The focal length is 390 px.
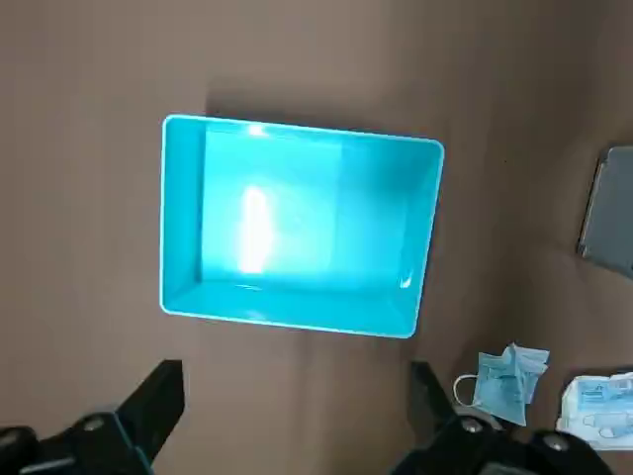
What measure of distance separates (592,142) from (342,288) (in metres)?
0.393

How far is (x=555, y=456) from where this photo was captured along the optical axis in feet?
0.277

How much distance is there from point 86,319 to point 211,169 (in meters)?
0.305

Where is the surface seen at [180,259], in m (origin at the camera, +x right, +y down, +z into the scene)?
(-0.182, 0.022, 0.507)

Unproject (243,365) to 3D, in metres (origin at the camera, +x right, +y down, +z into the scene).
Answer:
(-0.115, 0.190, 0.593)

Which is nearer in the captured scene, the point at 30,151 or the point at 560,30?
the point at 560,30

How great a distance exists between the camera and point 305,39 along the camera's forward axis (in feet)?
1.616

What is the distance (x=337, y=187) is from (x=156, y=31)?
0.312 meters

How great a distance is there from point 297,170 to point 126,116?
0.800ft

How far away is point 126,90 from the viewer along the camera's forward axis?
511 millimetres

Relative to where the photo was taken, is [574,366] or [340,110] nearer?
[340,110]

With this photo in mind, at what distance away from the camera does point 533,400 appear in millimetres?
596

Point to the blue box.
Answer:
[297, 227]

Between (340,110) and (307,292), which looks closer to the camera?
(340,110)

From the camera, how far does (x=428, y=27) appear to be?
486 millimetres

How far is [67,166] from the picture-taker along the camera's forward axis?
0.534m

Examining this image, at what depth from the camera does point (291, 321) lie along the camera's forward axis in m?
0.479

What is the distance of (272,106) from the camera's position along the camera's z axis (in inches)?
20.12
